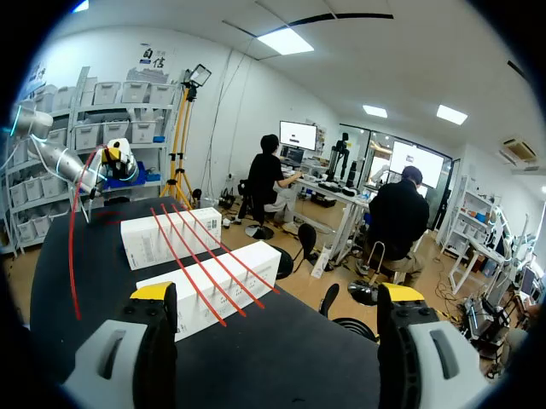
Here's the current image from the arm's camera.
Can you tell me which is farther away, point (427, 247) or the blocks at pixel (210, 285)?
point (427, 247)
